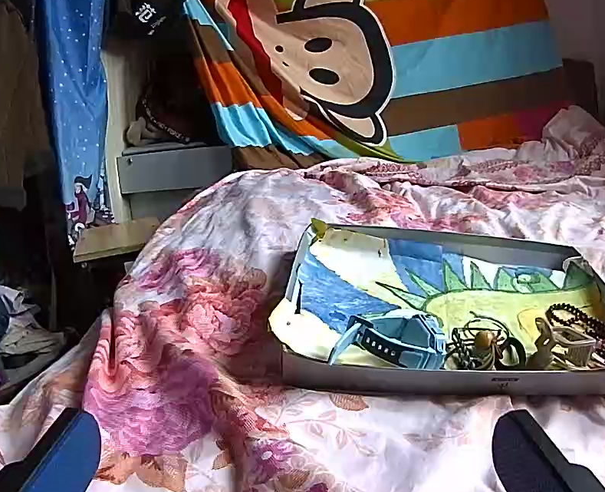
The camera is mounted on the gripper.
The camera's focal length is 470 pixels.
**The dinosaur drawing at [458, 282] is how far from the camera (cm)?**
52.4 cm

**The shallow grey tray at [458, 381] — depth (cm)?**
35.2 cm

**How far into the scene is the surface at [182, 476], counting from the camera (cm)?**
26.4 cm

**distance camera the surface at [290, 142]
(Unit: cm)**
151.3 cm

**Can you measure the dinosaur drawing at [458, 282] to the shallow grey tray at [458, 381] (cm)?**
19.3 cm

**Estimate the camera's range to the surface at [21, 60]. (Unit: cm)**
90.8 cm

